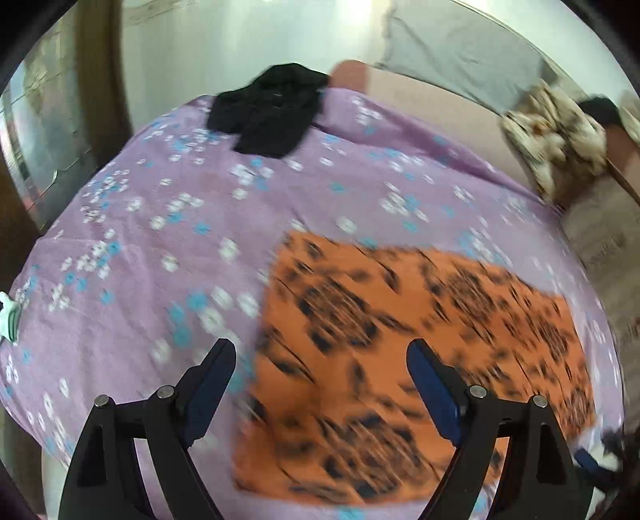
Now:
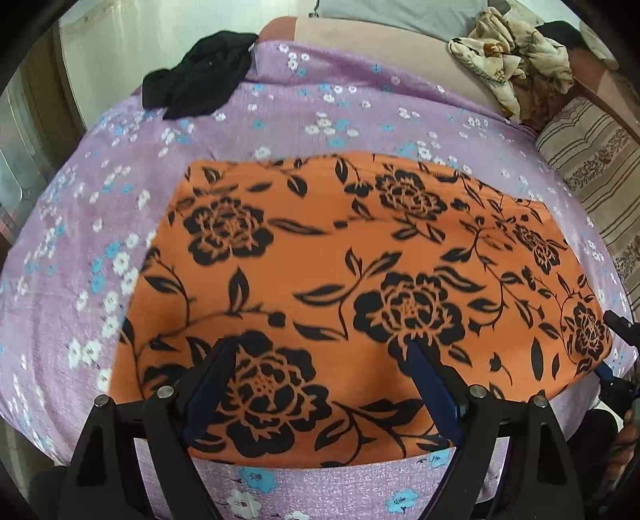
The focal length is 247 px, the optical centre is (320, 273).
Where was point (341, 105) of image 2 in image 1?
[408, 178]
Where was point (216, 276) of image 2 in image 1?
[337, 364]
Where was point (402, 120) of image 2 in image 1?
[459, 202]
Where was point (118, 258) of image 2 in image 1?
[206, 314]
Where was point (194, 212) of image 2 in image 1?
[304, 292]
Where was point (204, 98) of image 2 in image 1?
[277, 138]
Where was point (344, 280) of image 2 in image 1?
hidden
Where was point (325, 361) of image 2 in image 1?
[418, 434]
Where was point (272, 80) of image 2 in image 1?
[342, 132]
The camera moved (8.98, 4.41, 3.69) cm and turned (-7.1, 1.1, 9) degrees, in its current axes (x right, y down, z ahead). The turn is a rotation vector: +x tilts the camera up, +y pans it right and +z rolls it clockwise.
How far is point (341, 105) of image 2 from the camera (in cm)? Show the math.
In image 1: (408, 178)
Lens distortion: too large to triangulate
Depth ≈ 37.6 cm
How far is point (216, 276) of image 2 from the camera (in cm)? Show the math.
In image 1: (337, 364)
Lens distortion: too large to triangulate
Depth ≈ 15.7 cm
